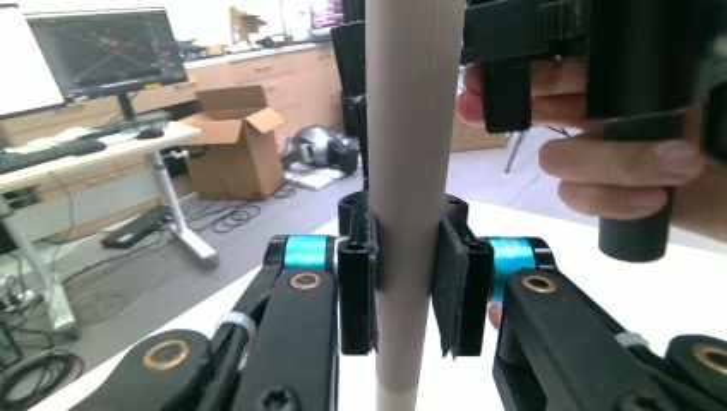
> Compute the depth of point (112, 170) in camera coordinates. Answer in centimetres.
179.7 cm.
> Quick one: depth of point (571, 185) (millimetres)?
160 mm.
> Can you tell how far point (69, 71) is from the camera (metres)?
1.454 m.
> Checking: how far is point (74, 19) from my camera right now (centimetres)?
143.3 cm.
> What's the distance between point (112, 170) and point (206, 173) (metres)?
0.643 m.
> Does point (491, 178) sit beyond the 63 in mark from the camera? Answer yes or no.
Yes.
